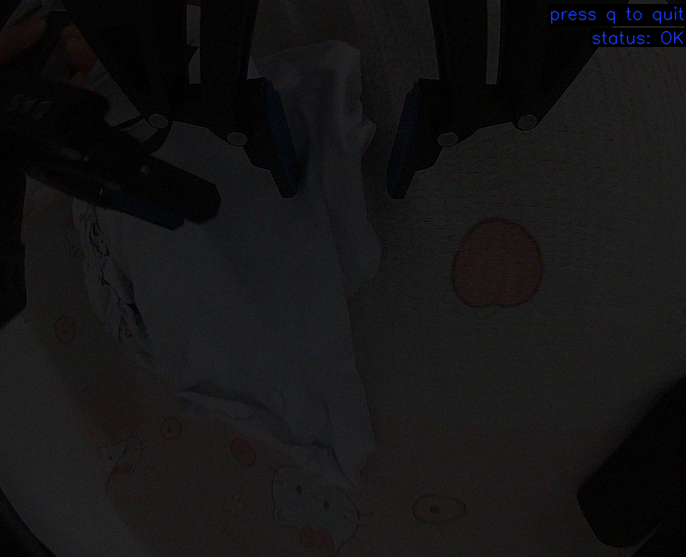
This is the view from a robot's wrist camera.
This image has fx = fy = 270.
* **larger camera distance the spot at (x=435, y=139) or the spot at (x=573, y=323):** spot at (x=573, y=323)
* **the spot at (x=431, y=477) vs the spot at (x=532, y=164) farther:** spot at (x=431, y=477)
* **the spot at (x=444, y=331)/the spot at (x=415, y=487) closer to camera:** spot at (x=444, y=331)
